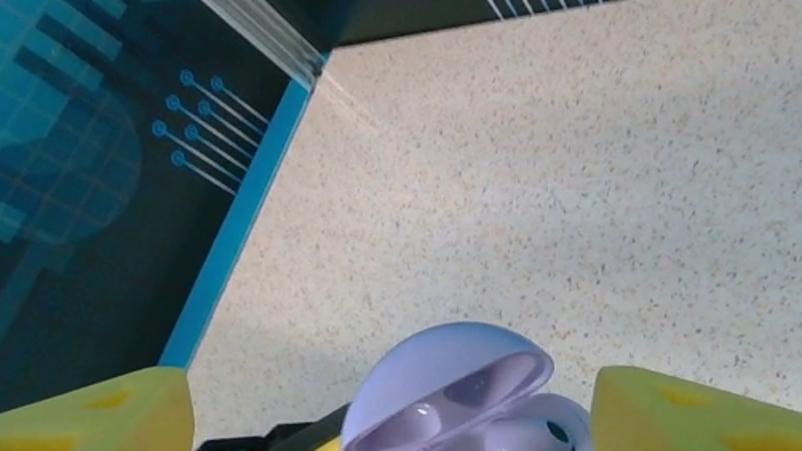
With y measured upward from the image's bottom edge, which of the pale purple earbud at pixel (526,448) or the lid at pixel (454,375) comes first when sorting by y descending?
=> the lid
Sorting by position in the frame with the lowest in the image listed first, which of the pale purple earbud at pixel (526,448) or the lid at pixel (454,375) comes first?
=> the pale purple earbud
